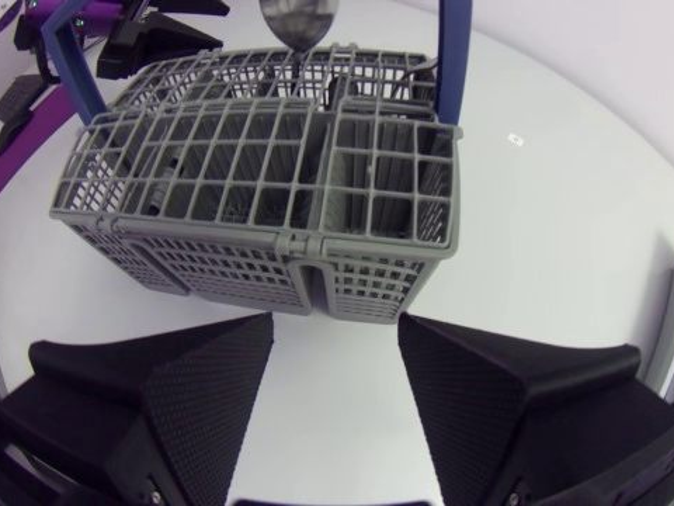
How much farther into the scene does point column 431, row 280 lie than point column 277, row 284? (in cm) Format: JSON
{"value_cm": 6.7}

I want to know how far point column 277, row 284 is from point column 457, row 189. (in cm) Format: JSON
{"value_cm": 10.3}

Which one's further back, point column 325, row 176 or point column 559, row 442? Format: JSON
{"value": "point column 325, row 176"}

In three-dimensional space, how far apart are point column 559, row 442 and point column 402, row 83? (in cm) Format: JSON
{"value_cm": 17.7}

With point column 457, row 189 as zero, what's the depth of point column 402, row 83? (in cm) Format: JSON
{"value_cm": 3.9}

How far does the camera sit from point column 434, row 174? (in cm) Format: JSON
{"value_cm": 13.7}

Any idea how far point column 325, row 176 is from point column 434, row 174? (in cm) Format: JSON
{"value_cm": 5.0}

